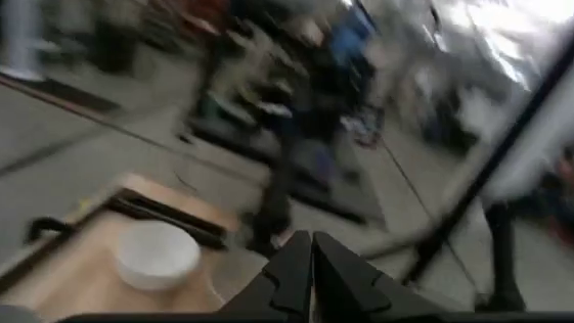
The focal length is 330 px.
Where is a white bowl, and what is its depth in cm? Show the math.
Pixel: (159, 251)
Edge pixels: (116, 255), (200, 255)
Apparent size = 200 − 116 = 84 px
Actual size ≈ 15.8 cm
Depth = focal length × actual size / apparent size = 330 × 15.8 / 84 = 62.1 cm
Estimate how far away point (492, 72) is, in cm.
313.7
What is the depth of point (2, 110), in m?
2.570
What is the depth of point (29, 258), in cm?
56.4
